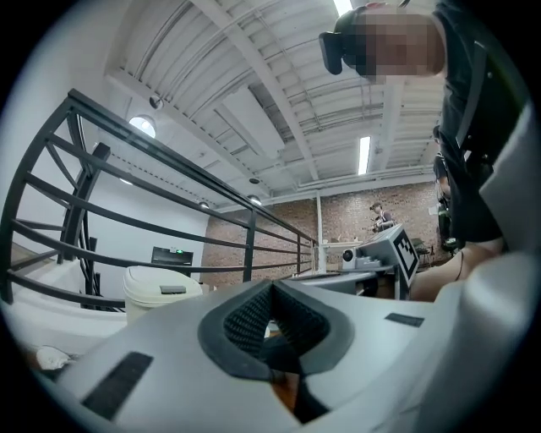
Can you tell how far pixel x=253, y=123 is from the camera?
From the viewpoint of this photo, pixel x=253, y=123 is 239cm away.
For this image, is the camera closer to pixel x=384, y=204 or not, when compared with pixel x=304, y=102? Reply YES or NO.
NO
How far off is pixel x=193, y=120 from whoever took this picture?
Along the camera's viewing axis, pixel x=193, y=120 is 255cm out.
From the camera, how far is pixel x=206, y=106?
The distance between the lens and pixel x=206, y=106 is 222cm.
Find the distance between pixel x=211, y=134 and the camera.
The camera's distance to pixel x=211, y=134 comes out to 304cm.
